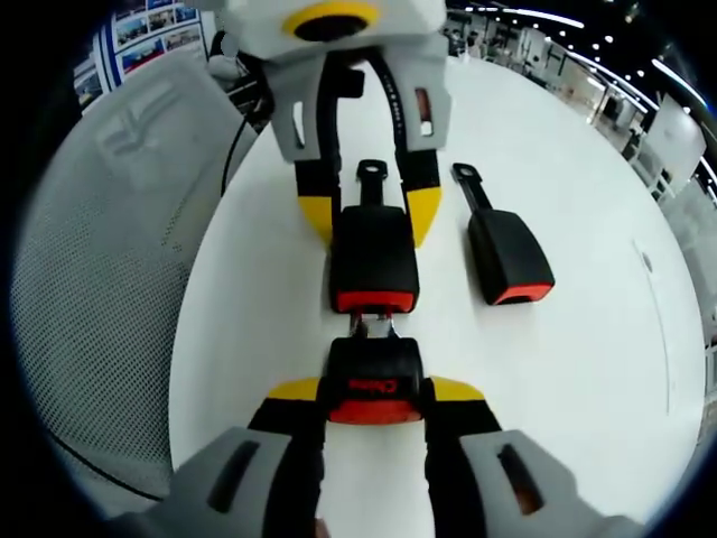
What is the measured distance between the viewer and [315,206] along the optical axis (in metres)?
0.137

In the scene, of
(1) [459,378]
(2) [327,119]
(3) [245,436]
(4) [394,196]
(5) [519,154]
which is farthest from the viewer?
(5) [519,154]

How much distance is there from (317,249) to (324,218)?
3.6 cm

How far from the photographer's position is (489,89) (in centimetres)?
43.0

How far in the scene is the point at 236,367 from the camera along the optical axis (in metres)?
0.130

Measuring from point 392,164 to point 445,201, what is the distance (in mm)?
69

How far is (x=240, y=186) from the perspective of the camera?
0.693 feet

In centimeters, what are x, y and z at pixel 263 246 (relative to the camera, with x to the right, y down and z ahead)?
(-8.1, -2.2, 17.4)

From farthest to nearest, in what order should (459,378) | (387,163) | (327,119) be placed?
(387,163) → (459,378) → (327,119)

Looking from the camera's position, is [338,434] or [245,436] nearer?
[245,436]

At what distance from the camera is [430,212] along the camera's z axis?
13.5 cm

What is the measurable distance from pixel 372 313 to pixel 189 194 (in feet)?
0.742

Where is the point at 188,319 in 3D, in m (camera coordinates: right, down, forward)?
(-0.137, 0.035, 0.144)

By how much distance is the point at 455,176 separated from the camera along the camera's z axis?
21.5 centimetres

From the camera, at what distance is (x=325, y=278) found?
0.527 ft

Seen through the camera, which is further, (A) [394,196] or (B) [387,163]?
(B) [387,163]

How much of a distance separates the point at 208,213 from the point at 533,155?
1.453 feet

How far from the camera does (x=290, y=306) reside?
0.495 feet

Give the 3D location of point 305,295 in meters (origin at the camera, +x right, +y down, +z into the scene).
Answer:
(-0.041, 0.014, 0.155)

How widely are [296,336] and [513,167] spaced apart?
0.300 metres

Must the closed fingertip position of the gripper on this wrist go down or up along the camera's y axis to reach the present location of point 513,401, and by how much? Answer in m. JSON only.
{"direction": "down", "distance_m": 0.022}

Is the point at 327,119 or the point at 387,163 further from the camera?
the point at 387,163

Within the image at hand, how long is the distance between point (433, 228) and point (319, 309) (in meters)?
0.107

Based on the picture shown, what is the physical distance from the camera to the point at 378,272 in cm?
12.7

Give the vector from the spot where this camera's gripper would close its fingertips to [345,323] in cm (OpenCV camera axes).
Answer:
(-1.7, -3.1, 2.0)

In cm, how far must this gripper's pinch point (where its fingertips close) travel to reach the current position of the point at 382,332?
3.0

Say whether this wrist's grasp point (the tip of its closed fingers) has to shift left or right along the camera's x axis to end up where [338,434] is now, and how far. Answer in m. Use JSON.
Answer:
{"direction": "left", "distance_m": 0.020}
